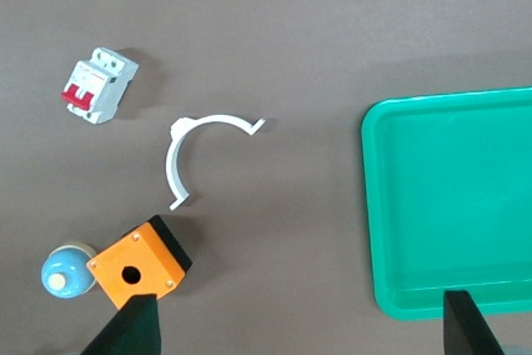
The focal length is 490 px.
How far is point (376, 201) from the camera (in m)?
0.555
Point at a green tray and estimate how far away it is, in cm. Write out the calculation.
Position in the image: (508, 195)
Opposite edges: (505, 88), (523, 310)
Size in pixels = √((523 - 505)² + (310 - 88)²) = 223 px
Real size ≈ 26.6 cm
Depth = focal length × real size / size in pixels = 490 × 26.6 / 223 = 58.4 cm
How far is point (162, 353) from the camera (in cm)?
61.5
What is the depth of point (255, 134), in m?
0.578
